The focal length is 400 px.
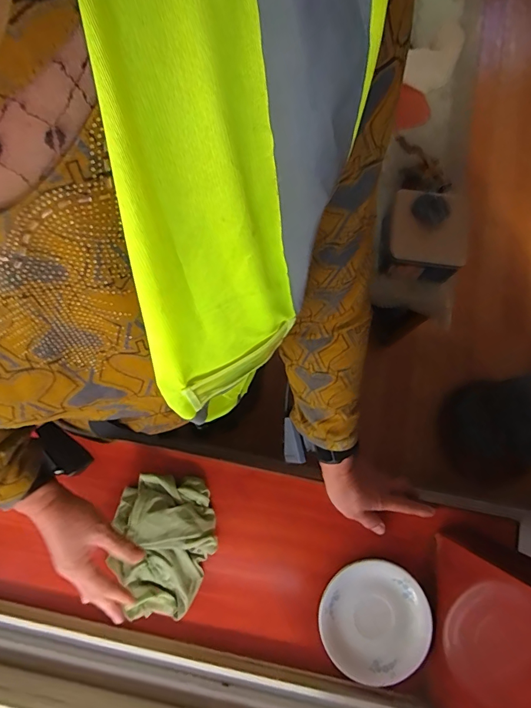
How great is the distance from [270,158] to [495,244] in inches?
68.11

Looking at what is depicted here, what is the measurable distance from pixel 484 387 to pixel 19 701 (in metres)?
1.438

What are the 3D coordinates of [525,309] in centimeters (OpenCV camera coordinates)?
(97.7, -16.7, 150.0)

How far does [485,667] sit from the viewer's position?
54.2 centimetres

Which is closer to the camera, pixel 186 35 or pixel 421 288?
pixel 186 35

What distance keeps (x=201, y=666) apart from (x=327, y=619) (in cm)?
17.8

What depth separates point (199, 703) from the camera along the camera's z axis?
0.502 meters

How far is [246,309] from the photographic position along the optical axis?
10.76 inches

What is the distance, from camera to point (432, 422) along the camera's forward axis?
1434mm

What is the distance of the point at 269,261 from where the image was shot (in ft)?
0.830

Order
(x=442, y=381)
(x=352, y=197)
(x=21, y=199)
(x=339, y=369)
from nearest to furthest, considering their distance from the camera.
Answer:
(x=21, y=199) < (x=352, y=197) < (x=339, y=369) < (x=442, y=381)

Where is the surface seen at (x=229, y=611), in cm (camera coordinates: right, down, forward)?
(-4.8, 34.7, 54.0)

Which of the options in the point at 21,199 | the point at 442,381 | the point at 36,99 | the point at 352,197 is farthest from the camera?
the point at 442,381

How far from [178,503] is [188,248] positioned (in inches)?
16.58

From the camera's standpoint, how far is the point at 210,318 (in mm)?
268

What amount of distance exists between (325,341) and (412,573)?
1.197 feet

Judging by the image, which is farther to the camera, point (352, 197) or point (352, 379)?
point (352, 379)

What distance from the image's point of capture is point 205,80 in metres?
0.169

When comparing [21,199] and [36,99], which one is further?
[21,199]

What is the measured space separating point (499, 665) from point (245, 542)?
1.232ft

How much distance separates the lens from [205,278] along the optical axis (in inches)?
9.59

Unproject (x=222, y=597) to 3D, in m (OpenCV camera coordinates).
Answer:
(-0.058, 0.331, 0.543)

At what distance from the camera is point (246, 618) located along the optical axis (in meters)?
0.536
